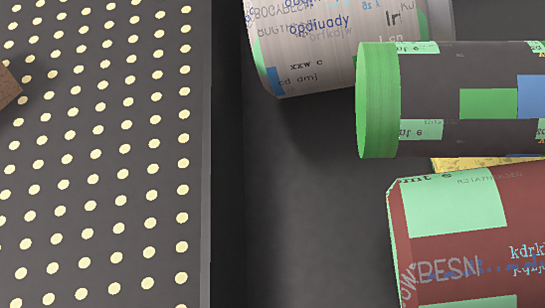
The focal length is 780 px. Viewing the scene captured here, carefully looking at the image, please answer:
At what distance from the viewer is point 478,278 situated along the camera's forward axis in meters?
0.324

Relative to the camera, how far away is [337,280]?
16.44 inches

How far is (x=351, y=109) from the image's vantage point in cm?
48.1

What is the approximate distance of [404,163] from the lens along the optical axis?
45.0 centimetres

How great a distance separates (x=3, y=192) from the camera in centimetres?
50.8

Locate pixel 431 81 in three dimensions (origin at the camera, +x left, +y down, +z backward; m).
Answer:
(-0.069, -0.031, -0.336)

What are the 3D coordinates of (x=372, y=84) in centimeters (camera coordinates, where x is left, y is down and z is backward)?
(-4.3, -3.0, -33.7)

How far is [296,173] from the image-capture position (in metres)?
0.463

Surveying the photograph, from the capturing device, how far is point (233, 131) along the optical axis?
459 mm

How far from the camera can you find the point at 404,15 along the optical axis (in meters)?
0.421

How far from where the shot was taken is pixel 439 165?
417mm
